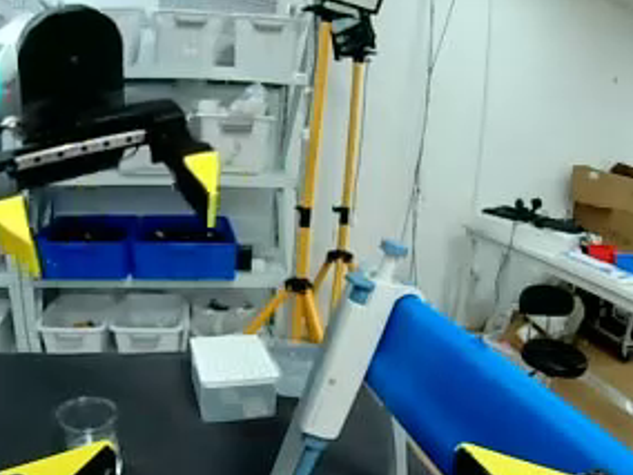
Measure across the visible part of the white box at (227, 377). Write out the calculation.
True span ≈ 10.9 cm
Opposite edges: (192, 380), (277, 374)
Apparent span = √((277 − 192)² + (380 − 374)²) = 85 px
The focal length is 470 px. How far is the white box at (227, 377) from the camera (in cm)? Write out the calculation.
Distance from the camera = focal length × true span ÷ apparent span = 470 × 10.9 ÷ 85 = 60.3 cm
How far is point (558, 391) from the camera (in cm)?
221.6
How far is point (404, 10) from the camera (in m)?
2.27
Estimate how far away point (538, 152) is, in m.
2.76
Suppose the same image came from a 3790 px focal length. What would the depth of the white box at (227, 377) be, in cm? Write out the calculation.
Distance from the camera = focal length × true span ÷ apparent span = 3790 × 10.9 ÷ 85 = 486.0 cm
